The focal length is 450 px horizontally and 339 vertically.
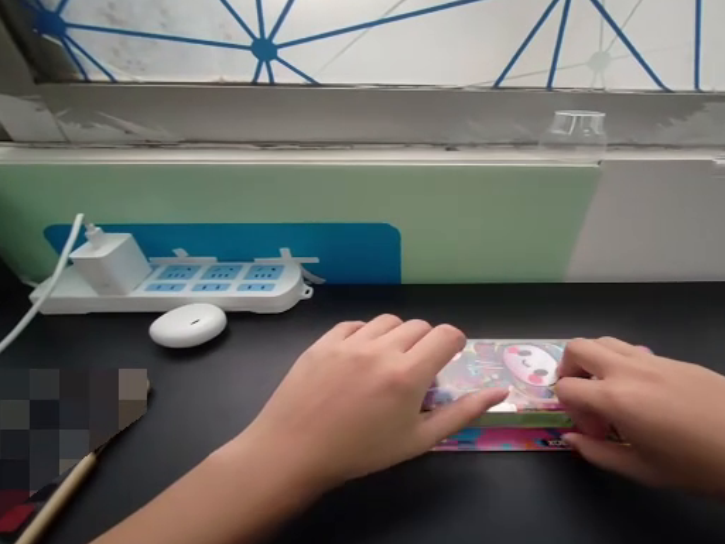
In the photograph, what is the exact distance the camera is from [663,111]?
1.335ft

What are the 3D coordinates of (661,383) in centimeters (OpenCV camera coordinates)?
(15.3, 7.6, 20.9)

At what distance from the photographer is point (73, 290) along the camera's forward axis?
438 millimetres

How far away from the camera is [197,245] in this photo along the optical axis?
48.6 cm

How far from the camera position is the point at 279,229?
0.47 metres

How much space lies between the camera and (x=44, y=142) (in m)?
0.48

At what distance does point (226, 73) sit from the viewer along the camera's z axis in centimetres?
42.3

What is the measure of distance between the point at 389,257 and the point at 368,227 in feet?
0.16

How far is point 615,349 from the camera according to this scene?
0.25 m

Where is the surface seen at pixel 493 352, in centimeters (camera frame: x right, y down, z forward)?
(10.0, 8.0, 32.7)

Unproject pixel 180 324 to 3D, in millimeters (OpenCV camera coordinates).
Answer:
(-149, 59, 397)

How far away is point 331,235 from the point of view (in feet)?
1.54

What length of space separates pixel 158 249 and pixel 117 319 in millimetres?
97

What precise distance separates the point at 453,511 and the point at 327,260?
316mm

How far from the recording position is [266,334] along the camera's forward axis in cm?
42.6
